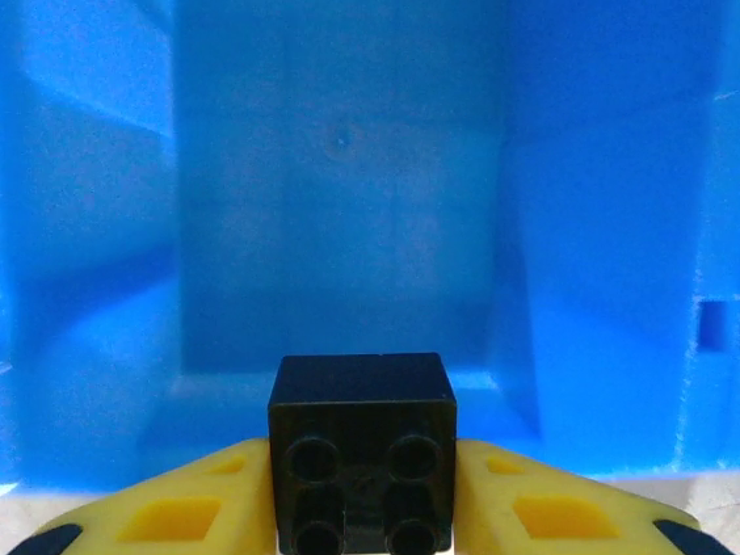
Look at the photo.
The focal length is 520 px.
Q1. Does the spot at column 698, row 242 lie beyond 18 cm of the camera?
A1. no

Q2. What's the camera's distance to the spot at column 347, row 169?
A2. 20.0 cm

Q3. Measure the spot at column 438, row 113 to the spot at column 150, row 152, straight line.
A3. 10.7 cm

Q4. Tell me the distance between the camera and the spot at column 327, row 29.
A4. 19.2 cm

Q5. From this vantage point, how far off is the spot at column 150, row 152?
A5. 16.5 cm

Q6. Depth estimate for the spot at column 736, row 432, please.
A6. 10.8 cm

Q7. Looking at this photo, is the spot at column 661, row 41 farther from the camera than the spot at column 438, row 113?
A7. no

